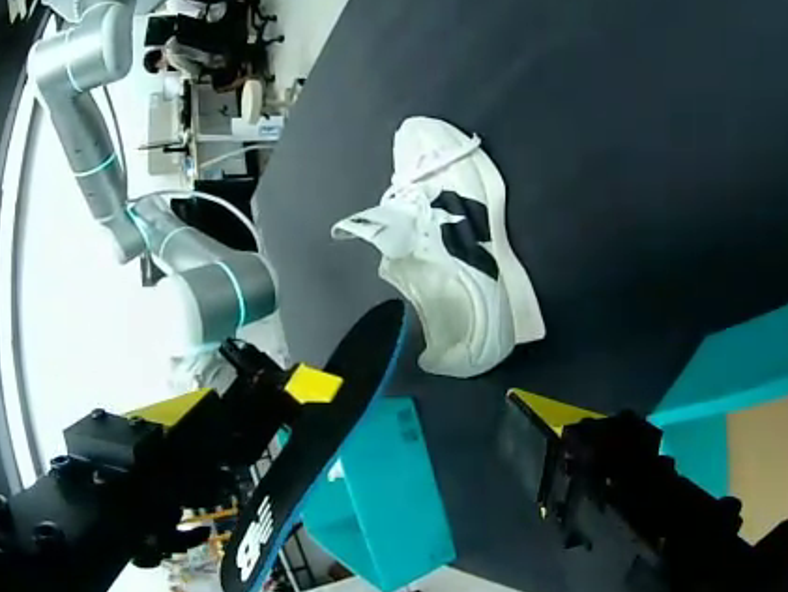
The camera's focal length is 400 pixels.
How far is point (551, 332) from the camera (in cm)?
34.8
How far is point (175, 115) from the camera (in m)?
3.488
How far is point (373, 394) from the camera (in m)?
0.237
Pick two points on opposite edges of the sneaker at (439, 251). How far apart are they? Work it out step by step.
Actual size ~ 14.1 cm
Edge pixels: (390, 285), (506, 206)
Size in the image = sqrt((506 - 390)**2 + (285 - 206)**2) = 140 px
